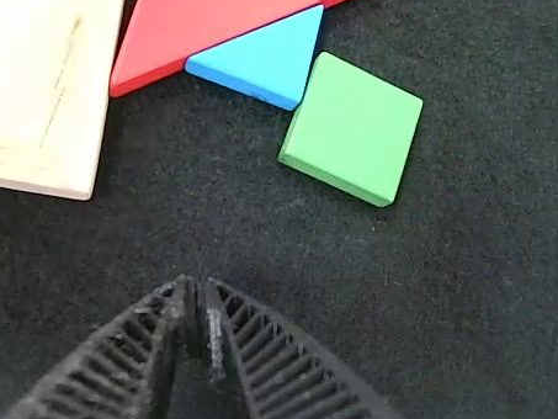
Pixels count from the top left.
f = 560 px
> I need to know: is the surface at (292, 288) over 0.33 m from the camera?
No
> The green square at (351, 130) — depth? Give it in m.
Approx. 0.17 m
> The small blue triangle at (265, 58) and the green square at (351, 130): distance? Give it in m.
Approx. 0.03 m
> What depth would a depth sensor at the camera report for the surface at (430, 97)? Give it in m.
Approx. 0.18 m
